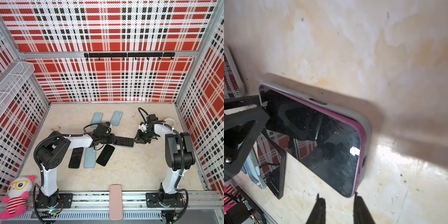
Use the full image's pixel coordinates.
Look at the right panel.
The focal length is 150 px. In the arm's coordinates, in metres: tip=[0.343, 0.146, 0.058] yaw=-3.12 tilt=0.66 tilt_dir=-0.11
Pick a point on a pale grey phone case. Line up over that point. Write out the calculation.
Pale grey phone case: pixel (367, 130)
Spot straight below the gripper: (363, 177)
Error right in the picture ≈ -0.001 m
Error up in the picture ≈ 0.038 m
Picture right, in the arm's axes = (cos(yaw), sin(yaw)) = (cos(-3.12), sin(-3.12)) = (-1.000, -0.022)
Picture up, in the arm's axes = (-sin(yaw), cos(yaw)) = (0.022, -1.000)
Move = error right * picture right + error up * picture up = -0.001 * (-1.000, -0.022) + 0.038 * (0.022, -1.000) = (0.002, -0.038) m
Target = tip + move = (0.343, 0.146) + (0.002, -0.038) = (0.345, 0.108) m
Distance to move = sqrt(0.002^2 + (-0.038)^2) = 0.038 m
Lined up before the move (within 0.02 m)? 0.038 >= 0.02, so no
